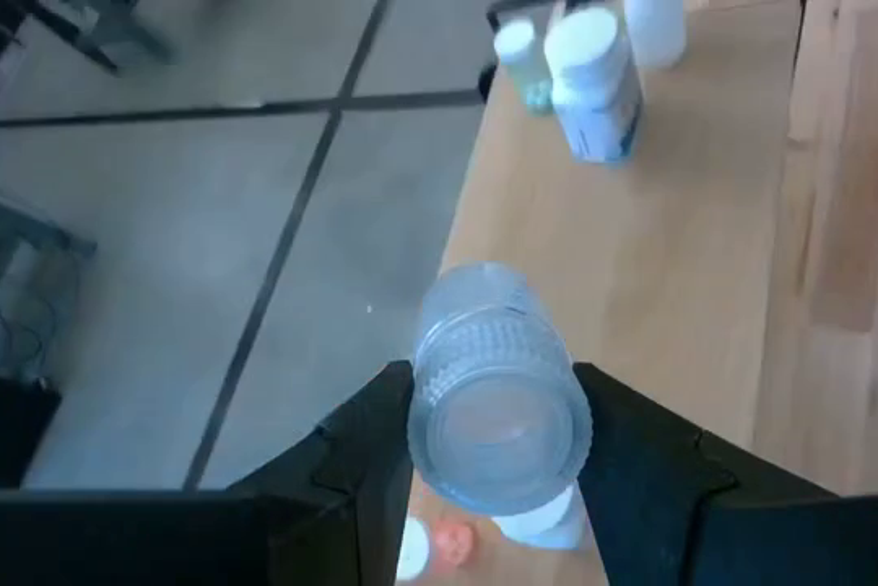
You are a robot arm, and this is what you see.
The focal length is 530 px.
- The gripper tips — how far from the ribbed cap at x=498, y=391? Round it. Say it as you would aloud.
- two centimetres
